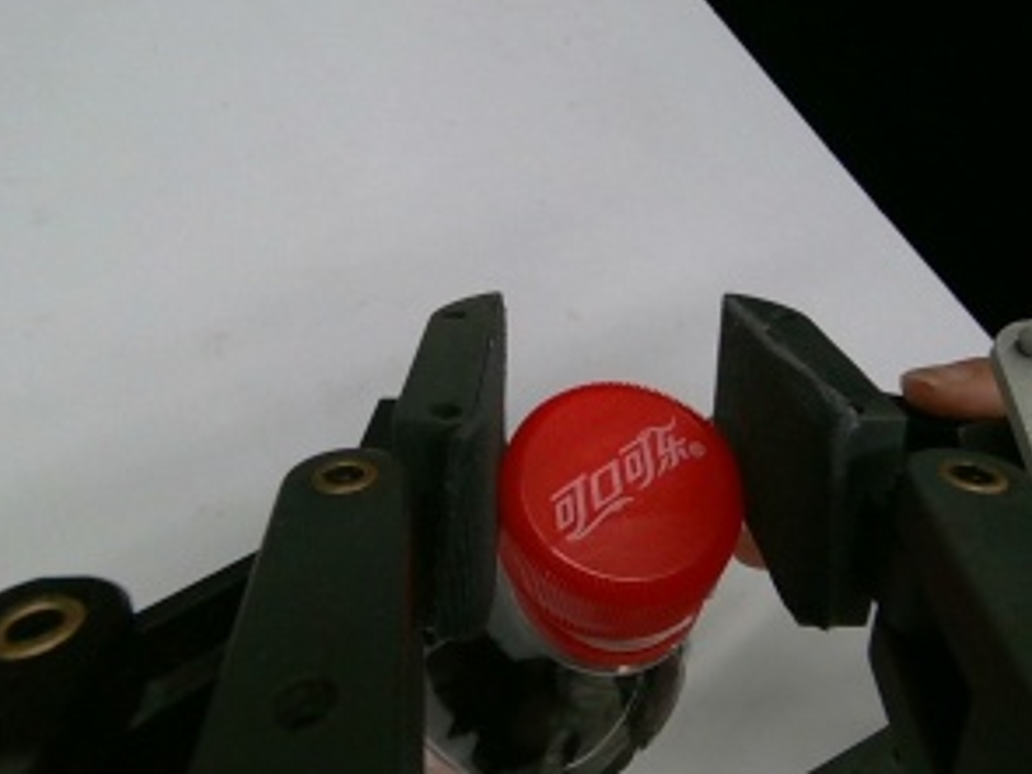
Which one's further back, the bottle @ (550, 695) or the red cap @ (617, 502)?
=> the bottle
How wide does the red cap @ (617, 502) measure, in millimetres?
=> about 29 mm
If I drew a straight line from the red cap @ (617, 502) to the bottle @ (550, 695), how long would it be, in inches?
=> about 2.5 in
